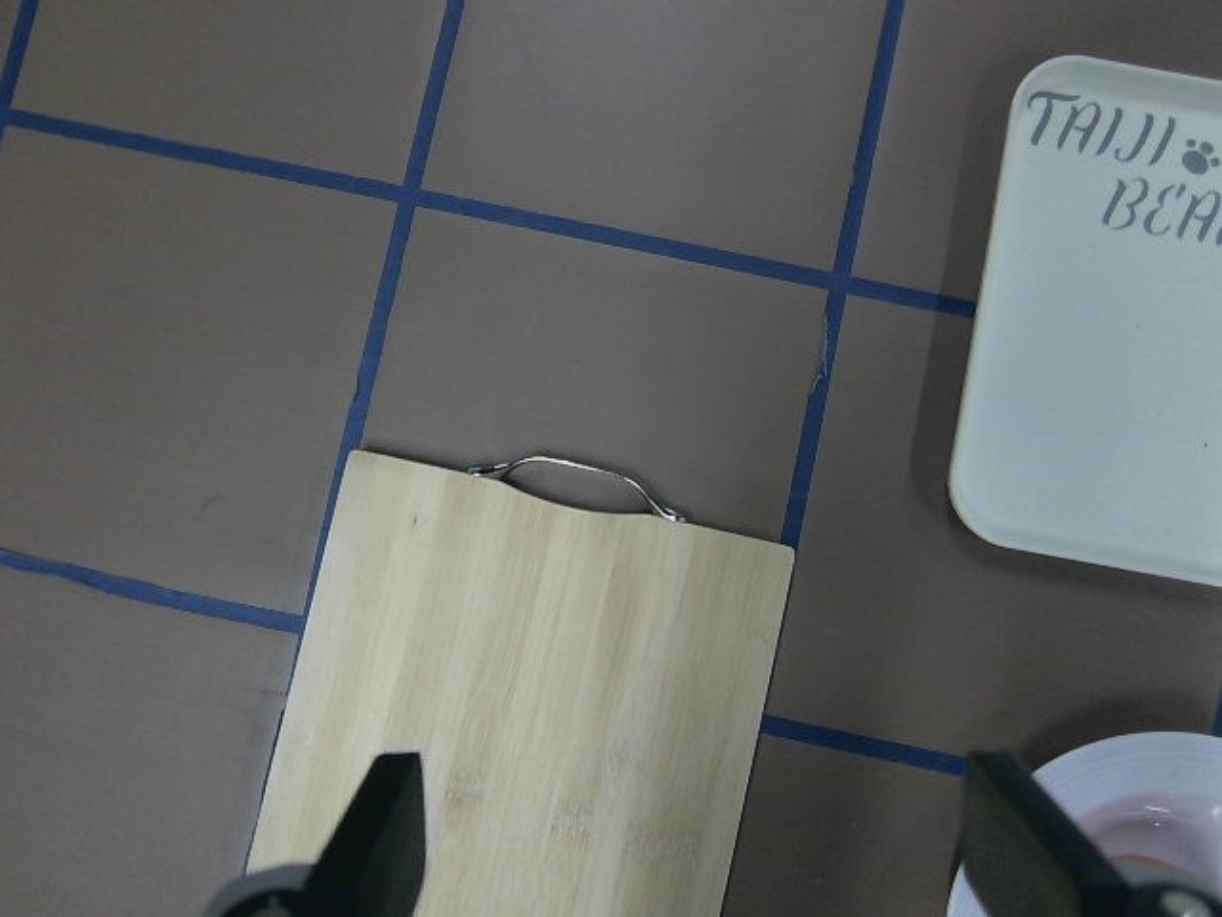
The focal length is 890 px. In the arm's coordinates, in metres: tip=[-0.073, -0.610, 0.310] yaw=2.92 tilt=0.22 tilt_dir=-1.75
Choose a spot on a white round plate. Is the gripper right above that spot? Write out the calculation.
White round plate: pixel (1148, 788)
Going straight down, the gripper lands at: (651, 632)
Gap right in the image ≈ 0.241 m
Gap up in the image ≈ -0.077 m
Image right, in the arm's axes = (cos(yaw), sin(yaw)) = (cos(2.92), sin(2.92)) = (-0.976, 0.220)
Image up, in the arm's axes = (-sin(yaw), cos(yaw)) = (-0.220, -0.976)
Move = gap right * image right + gap up * image up = 0.241 * (-0.976, 0.220) + (-0.077) * (-0.220, -0.976) = (-0.218, 0.128) m
New position = tip + move = (-0.073, -0.610) + (-0.218, 0.128) = (-0.291, -0.482) m
Length of the move = sqrt((-0.218)^2 + 0.128^2) = 0.253 m
Lined up (within 0.02 m)? 0.253 >= 0.02, so no
